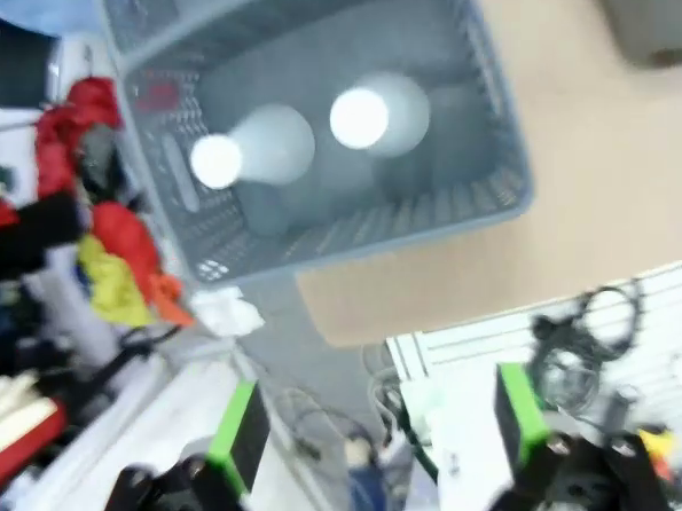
camera to the surface at <359, 403> distance pls
(A) 1.630 metres
(B) 5.903 metres
(C) 3.102 metres
(D) 0.857 metres
Answer: A
Of the surface at <624, 42> and the surface at <559, 377>, which has the smaller depth?
(A) the surface at <624, 42>
(B) the surface at <559, 377>
Answer: A
Need depth of the surface at <187, 191> from the camera.
(A) 0.730 metres
(B) 0.387 metres
(C) 1.378 metres
(D) 0.205 metres
Answer: B
Give me the range from the camera to the surface at <173, 500>.
(A) 0.128 metres
(B) 0.087 metres
Answer: B
What's the depth to the surface at <396, 41>?
(A) 1.275 metres
(B) 0.368 metres
(C) 0.685 metres
(D) 2.374 metres
Answer: B
How far into the scene is the surface at <394, 139>, counting from the camera?
(A) 0.223 metres
(B) 0.512 metres
(C) 0.147 metres
(D) 0.338 metres
Answer: D
